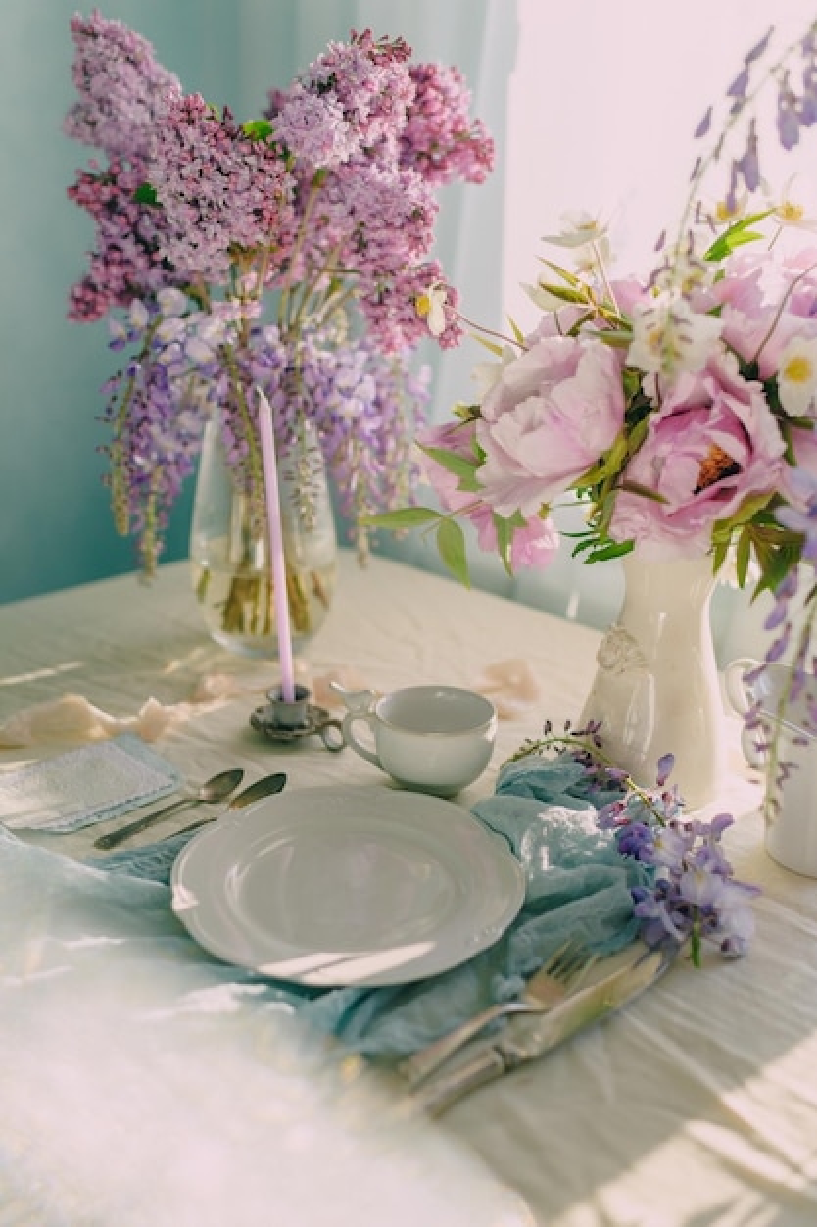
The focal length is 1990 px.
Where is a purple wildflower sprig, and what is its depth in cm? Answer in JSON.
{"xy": [663, 849], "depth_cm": 131.5}
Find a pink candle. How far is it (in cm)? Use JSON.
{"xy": [275, 549], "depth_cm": 156.3}
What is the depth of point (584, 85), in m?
1.910
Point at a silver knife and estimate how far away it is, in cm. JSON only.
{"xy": [543, 1030], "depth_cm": 120.5}
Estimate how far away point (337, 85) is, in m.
1.521
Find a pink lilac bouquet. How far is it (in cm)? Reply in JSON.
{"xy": [265, 263], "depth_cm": 161.8}
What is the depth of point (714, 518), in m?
1.290
